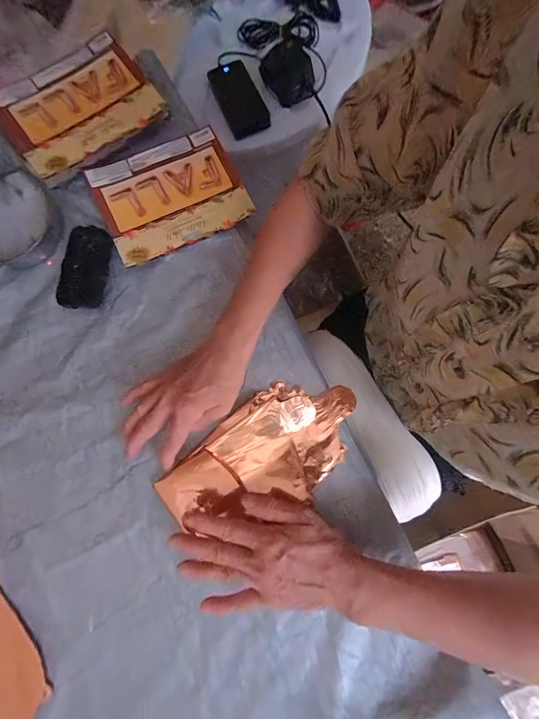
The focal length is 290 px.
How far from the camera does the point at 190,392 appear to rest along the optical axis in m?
0.299

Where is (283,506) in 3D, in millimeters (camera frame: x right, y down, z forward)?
(15, 153, 302)

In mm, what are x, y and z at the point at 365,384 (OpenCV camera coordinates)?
(152, 40, 458)

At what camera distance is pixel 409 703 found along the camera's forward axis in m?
0.302

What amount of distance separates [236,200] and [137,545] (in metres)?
0.456

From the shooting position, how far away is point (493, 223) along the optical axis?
0.199 meters

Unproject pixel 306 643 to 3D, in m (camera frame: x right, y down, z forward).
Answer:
(0.041, 0.314, 0.320)

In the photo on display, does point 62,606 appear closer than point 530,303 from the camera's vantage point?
No

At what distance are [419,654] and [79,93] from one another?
0.823m

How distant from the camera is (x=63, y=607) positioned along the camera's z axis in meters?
0.320

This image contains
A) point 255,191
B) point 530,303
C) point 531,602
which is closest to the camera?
point 530,303

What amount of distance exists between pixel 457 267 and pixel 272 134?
49.9cm

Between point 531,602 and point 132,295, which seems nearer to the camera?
point 531,602

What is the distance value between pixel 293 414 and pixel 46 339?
33.7cm

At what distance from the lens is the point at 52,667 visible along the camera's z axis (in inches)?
12.21

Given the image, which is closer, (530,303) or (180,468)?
(530,303)

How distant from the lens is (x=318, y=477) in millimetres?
344

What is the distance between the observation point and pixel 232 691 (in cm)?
31.1

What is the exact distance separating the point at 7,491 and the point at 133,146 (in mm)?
481

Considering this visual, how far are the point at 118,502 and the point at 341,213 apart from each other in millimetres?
431

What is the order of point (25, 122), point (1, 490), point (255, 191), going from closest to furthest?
1. point (1, 490)
2. point (25, 122)
3. point (255, 191)

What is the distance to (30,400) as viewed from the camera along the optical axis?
363 millimetres

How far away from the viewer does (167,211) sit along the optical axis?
0.402m
